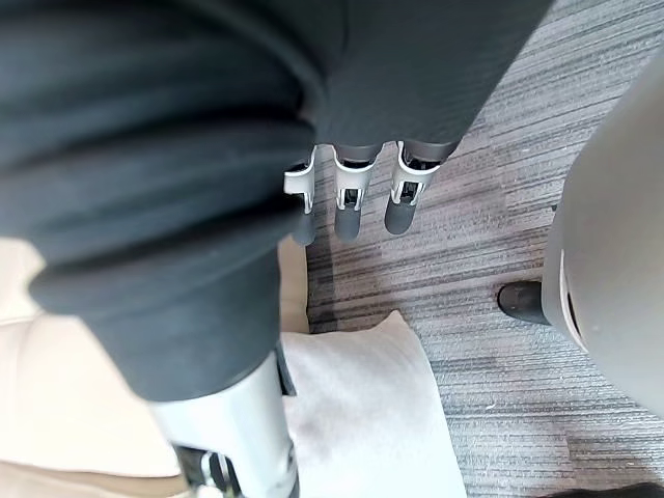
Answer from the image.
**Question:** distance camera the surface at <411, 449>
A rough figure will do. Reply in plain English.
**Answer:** From the lens, the surface at <411, 449> is about 387 mm away.

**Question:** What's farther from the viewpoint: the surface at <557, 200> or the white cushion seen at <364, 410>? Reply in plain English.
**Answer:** For the surface at <557, 200> versus the white cushion seen at <364, 410>, the deeper object is the surface at <557, 200>.

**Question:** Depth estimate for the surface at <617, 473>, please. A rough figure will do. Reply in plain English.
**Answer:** The surface at <617, 473> appears at a camera distance of 426 mm.

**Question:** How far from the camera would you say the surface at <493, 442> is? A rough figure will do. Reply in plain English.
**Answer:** The camera is separated from the surface at <493, 442> by 495 mm.

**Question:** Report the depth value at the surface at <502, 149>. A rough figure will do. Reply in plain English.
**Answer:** Looking through the camera, the surface at <502, 149> is about 549 mm away.

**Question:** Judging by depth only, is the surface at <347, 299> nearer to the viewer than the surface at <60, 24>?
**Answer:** no

